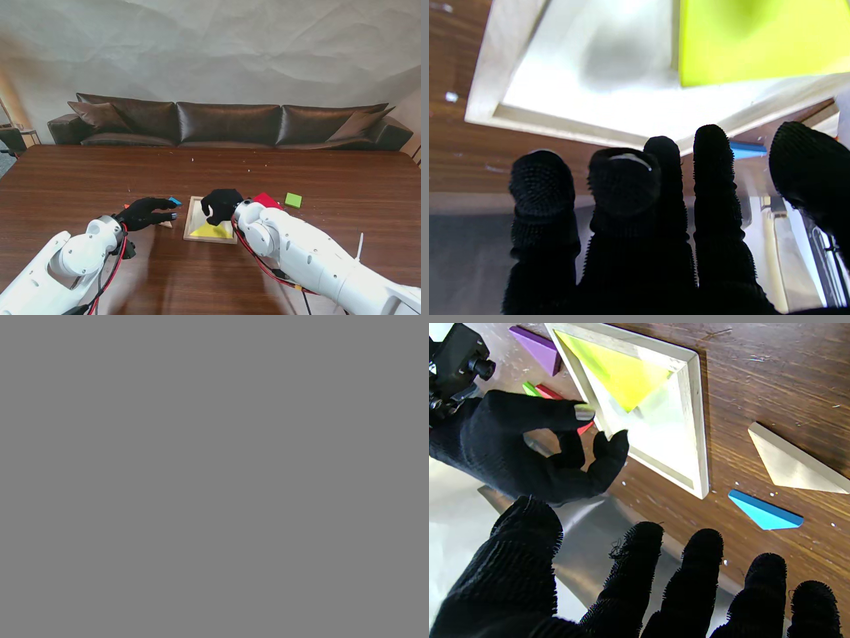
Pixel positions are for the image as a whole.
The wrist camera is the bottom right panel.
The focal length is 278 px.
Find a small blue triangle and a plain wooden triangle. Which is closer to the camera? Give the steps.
Small blue triangle: at (764, 512), depth ≈ 24.1 cm
Plain wooden triangle: at (796, 467), depth ≈ 17.5 cm
Compare the depths: 17.5 < 24.1
Closer to the camera: plain wooden triangle
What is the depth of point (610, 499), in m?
0.676
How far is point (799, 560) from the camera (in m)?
0.278
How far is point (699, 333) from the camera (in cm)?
15.9
